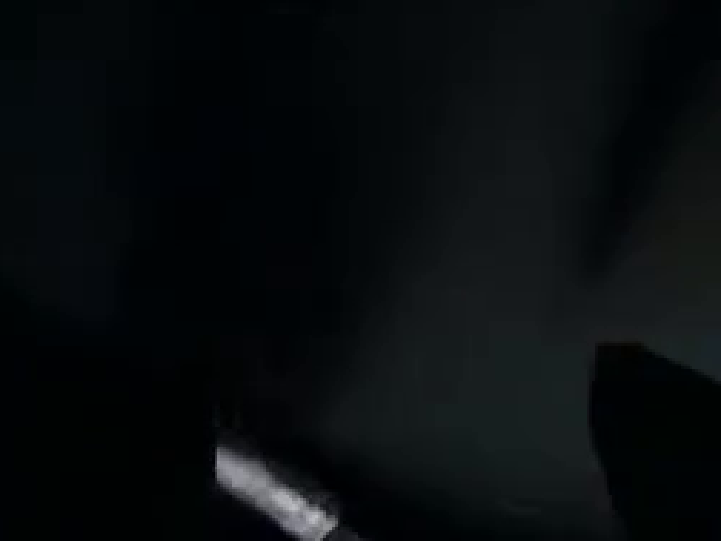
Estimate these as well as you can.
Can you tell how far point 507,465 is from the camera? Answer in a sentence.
Looking through the camera, point 507,465 is about 0.135 m away.
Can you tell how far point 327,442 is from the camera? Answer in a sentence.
Looking through the camera, point 327,442 is about 0.134 m away.
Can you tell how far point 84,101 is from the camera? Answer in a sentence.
Looking through the camera, point 84,101 is about 0.096 m away.
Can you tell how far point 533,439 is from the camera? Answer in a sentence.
Looking through the camera, point 533,439 is about 0.131 m away.
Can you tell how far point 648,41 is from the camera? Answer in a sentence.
Looking through the camera, point 648,41 is about 0.092 m away.
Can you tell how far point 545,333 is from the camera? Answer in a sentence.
Looking through the camera, point 545,333 is about 0.117 m away.
